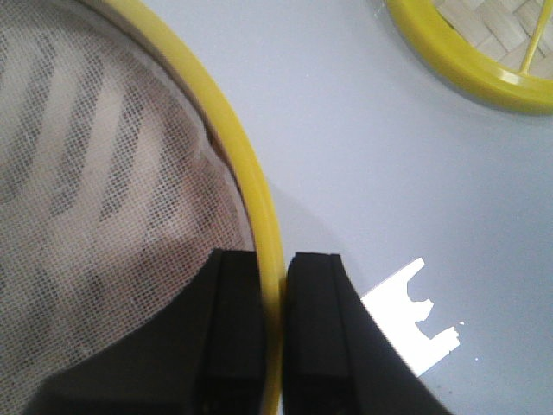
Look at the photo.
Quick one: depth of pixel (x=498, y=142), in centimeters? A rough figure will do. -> 26
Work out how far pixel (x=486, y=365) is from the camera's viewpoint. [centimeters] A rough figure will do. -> 24
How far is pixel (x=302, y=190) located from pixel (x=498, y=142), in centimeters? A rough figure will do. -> 13
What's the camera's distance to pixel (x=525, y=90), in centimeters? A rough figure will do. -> 25
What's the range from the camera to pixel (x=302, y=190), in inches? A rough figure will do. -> 10
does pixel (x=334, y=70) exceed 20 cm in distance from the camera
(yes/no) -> yes
